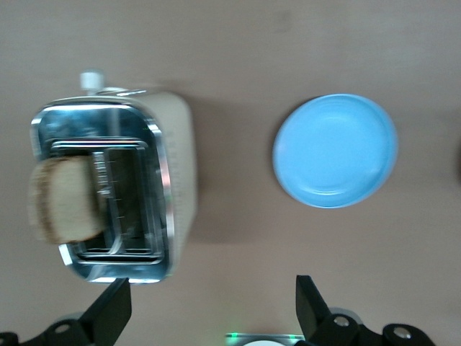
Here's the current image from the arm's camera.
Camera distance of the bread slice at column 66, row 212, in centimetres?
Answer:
30.8 cm
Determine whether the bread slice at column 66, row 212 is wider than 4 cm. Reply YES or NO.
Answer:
YES
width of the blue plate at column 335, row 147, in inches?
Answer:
8.1 in
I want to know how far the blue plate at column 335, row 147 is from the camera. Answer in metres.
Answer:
0.479 m
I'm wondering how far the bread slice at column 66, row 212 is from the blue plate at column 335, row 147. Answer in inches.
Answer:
16.1 in
